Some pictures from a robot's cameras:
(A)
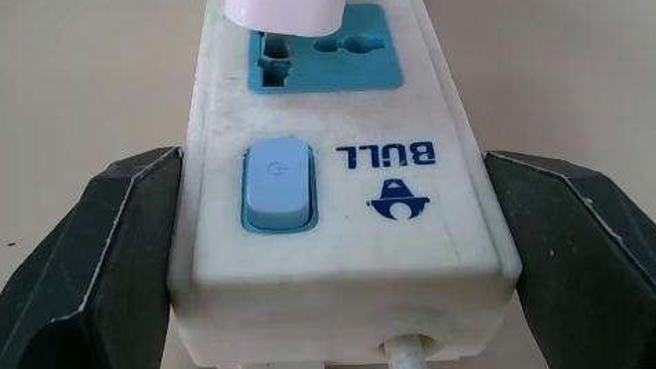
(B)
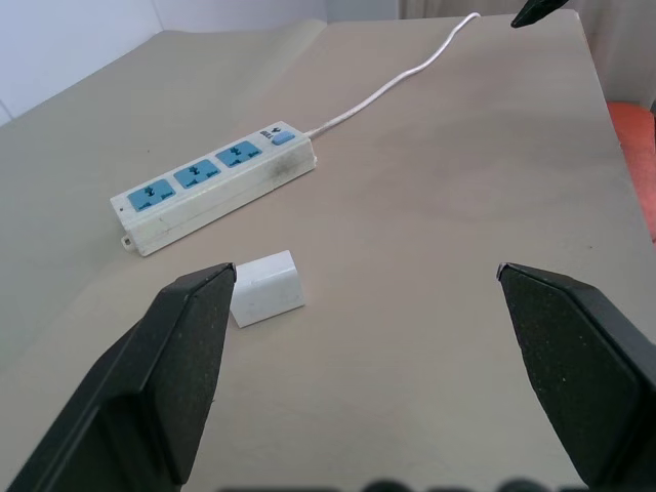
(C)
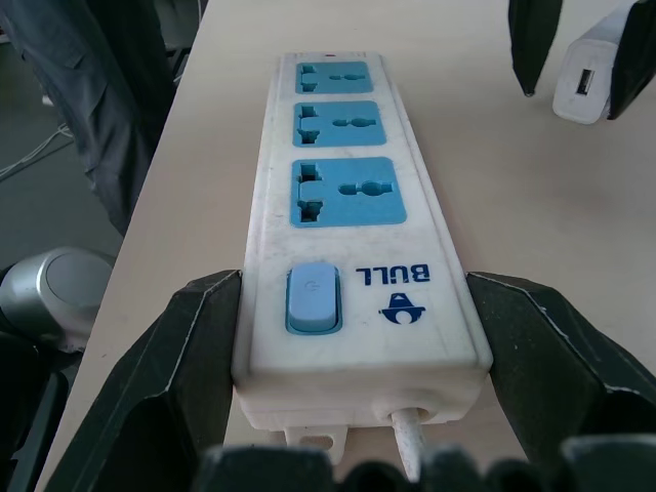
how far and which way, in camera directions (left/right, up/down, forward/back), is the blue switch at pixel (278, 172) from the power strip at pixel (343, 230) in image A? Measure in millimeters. 10 to the left, 9 up, 5 forward
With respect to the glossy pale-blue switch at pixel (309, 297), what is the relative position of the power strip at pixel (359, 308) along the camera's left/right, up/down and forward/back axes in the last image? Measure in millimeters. 11 to the right, 3 down, 1 forward
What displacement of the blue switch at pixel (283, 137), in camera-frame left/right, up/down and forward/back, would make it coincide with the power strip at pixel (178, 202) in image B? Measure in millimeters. 79 to the left, 62 down, 40 back
